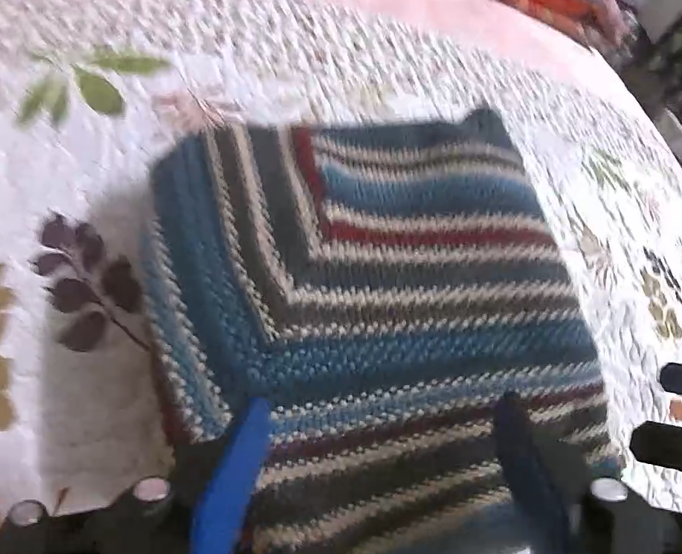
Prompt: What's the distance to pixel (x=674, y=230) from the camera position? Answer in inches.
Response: It's about 21.6 in away.

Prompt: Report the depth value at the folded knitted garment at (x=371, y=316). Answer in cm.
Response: Around 21.2 cm.

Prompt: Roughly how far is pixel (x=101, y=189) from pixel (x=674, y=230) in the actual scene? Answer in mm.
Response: It's about 709 mm.

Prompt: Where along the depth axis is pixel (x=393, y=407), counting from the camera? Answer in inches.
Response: Depth: 7.8 in.

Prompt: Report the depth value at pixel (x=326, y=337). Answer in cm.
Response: Estimated at 19.6 cm.

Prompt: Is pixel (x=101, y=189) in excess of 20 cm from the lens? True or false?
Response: True.

